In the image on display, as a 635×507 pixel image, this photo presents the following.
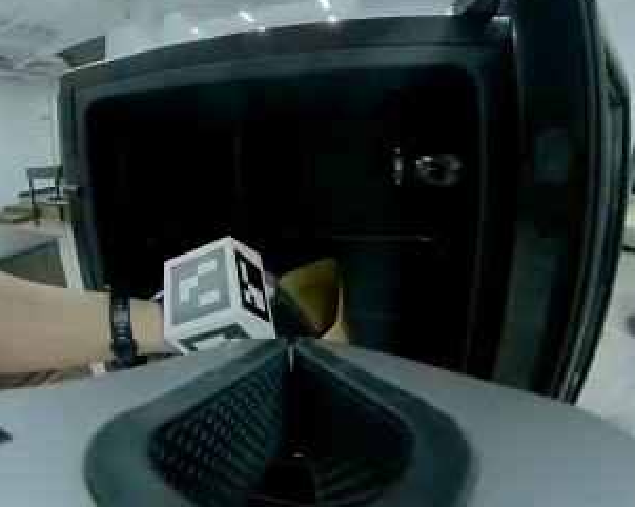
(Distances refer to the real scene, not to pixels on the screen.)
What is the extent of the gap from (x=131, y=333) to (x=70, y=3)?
15.182 feet

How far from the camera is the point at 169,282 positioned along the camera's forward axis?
217mm

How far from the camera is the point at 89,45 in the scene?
10.803 ft

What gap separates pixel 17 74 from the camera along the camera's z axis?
343.9 centimetres

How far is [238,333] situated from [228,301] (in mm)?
24

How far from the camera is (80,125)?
225mm

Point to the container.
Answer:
[314,293]

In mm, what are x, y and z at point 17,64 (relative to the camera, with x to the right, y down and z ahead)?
(-4891, -2812, 3247)

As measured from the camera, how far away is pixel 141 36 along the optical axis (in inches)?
118.21

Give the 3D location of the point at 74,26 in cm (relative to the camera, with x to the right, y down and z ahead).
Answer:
(-345.1, -304.1, 297.2)

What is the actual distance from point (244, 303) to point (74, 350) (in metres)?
0.156

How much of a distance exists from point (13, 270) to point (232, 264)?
0.801 m

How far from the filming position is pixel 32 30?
2.748m

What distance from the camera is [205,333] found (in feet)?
0.652

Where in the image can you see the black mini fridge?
(318,154)

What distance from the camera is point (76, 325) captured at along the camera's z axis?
216 mm
